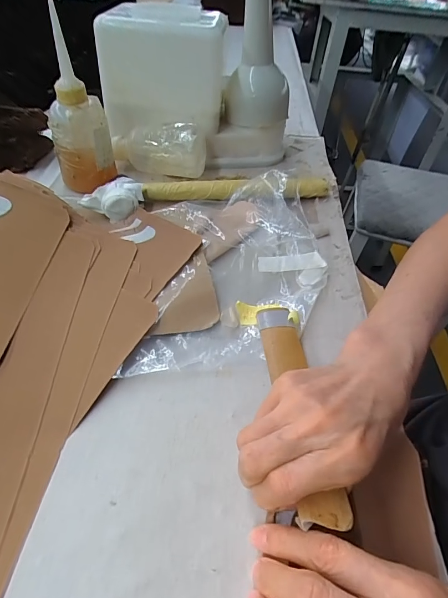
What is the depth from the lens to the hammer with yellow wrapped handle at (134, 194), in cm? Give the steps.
Edges: (80, 205), (315, 178)
True size across the view ≈ 27.4 cm
Apparent size = sqrt((315 - 80)^2 + (205 - 178)^2) = 237 px
Focal length ≈ 360 px
Depth = focal length * true size / apparent size = 360 * 27.4 / 237 = 41.6 cm
